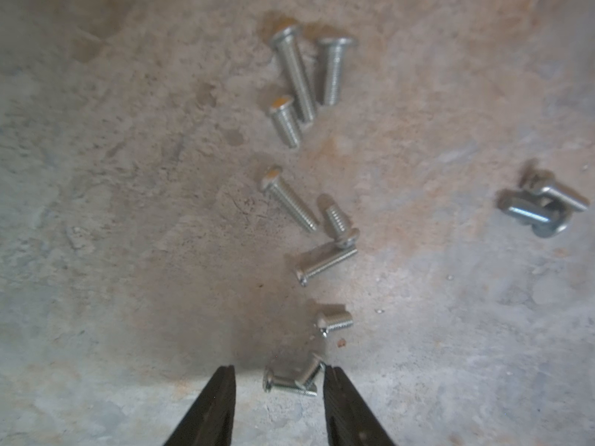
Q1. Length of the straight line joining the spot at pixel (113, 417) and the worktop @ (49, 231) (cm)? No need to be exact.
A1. Best guess: 8 cm.

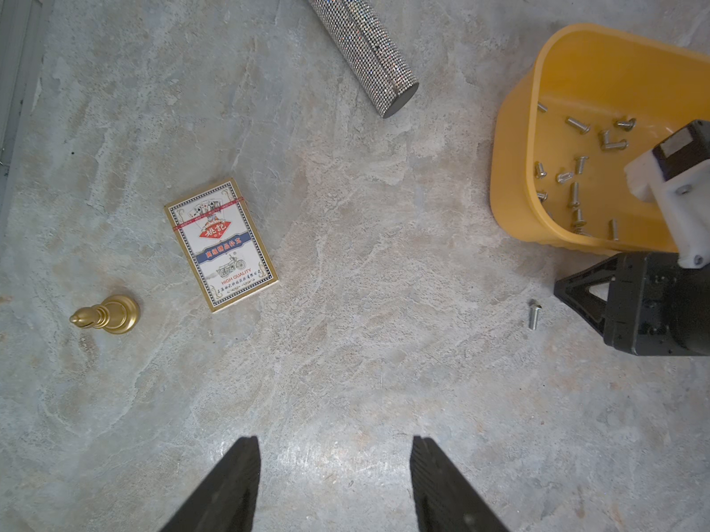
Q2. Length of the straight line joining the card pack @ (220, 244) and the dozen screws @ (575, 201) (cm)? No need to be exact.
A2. Best guess: 33 cm.

